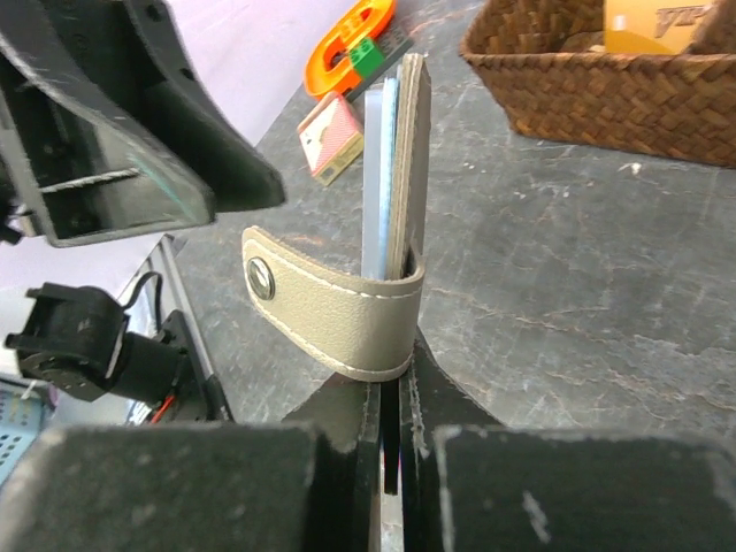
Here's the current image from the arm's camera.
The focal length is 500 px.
- Is the point at (585, 406) nearer the camera than the point at (395, 524) is?
- No.
- How far back from the lens is the point at (569, 484)? Roughly is fine. Don't use digits.
- Thirty-one millimetres.
- What's the camera depth reading for the point at (645, 368)? Roughly is fine. Don't use digits.
- Two hundred thirty millimetres.
- At what distance from the camera does the point at (117, 280) appear? Roughly is fine. Don't use digits.
- Seven hundred seventy-six millimetres.
- Could you estimate how far the point at (144, 198) is from the camera? Roughly is fine. Don't use digits.
- One hundred ninety-three millimetres.
- camera to the point at (337, 528) distance pls
Roughly is fine. Don't use digits.
- Forty-eight millimetres.
